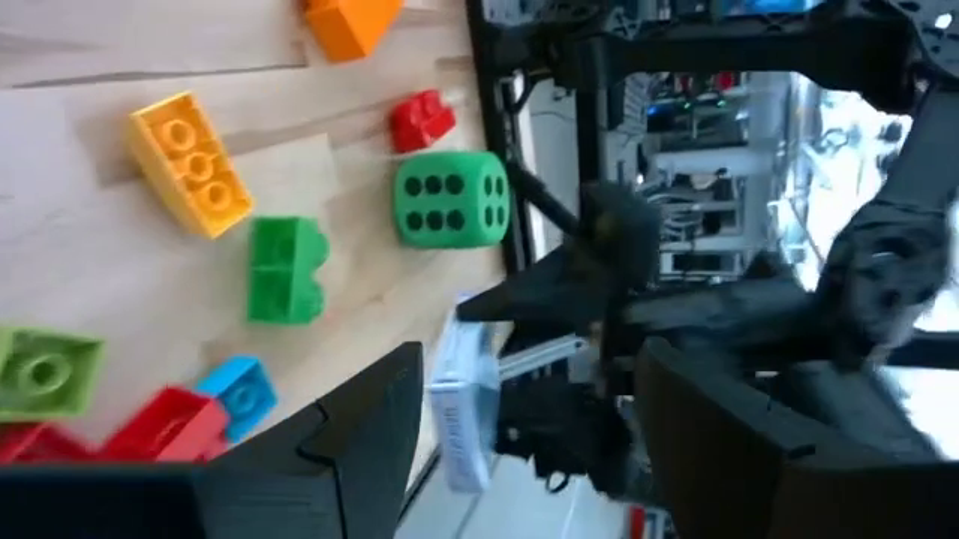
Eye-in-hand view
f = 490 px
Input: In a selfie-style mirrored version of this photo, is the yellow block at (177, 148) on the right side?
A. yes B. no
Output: A
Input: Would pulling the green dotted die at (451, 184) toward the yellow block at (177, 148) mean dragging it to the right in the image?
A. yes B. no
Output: B
